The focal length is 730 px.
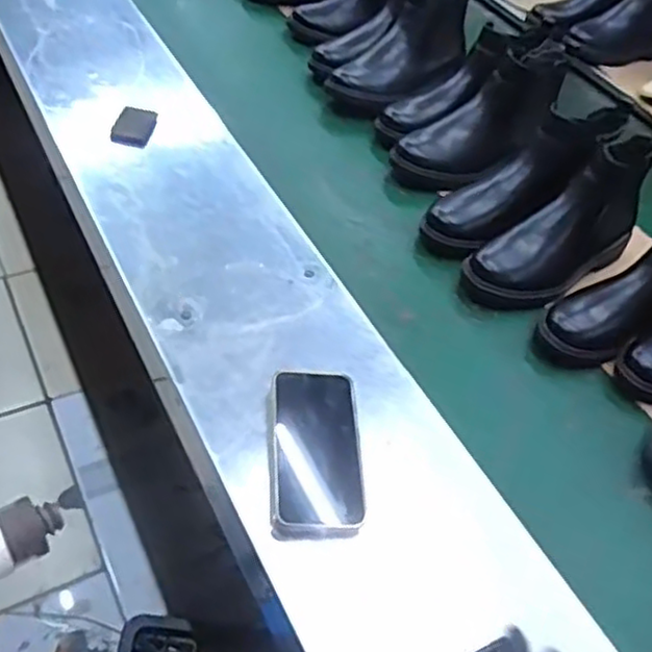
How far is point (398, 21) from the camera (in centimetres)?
115.5

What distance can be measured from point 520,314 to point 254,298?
335 millimetres

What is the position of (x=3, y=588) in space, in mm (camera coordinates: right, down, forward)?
(-549, 448, 1251)

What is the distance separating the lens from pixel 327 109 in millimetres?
1159

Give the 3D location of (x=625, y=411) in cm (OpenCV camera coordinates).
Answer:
(33.5, 9.6, 82.3)

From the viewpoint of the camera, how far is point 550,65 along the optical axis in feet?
3.301

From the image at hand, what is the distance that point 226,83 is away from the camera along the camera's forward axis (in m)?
1.202

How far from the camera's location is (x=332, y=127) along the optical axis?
1126mm

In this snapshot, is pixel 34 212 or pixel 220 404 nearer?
pixel 220 404

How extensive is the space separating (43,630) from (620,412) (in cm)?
100.9

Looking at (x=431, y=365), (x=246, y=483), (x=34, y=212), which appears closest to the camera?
(x=246, y=483)

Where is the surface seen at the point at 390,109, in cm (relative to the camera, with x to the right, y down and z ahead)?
(9.6, -32.4, 108.0)

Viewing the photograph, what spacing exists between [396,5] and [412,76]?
0.400 ft

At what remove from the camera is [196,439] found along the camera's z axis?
0.681 meters

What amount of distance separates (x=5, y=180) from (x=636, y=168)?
1771 millimetres

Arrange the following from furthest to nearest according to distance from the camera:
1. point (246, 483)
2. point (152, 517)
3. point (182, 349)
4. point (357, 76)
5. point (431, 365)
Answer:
point (152, 517) > point (357, 76) > point (431, 365) > point (182, 349) > point (246, 483)

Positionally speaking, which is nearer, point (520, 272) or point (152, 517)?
point (520, 272)

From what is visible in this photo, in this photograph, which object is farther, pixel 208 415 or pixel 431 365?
pixel 431 365

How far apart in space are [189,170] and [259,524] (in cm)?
50.0

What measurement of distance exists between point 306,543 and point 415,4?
88.9cm

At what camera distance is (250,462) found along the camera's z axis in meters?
0.660

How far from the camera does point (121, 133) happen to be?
96.2cm

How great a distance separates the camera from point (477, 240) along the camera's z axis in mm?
943
